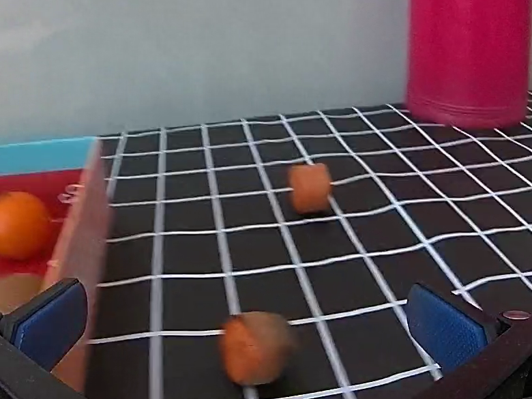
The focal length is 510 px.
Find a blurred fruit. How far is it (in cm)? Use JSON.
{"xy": [256, 347], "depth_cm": 19.1}
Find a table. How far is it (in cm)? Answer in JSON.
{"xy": [488, 237], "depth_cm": 28.7}
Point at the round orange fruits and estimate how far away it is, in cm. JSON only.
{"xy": [17, 224], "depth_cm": 27.5}
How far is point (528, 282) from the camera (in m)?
0.243
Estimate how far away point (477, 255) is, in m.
0.271
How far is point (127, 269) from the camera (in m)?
0.282
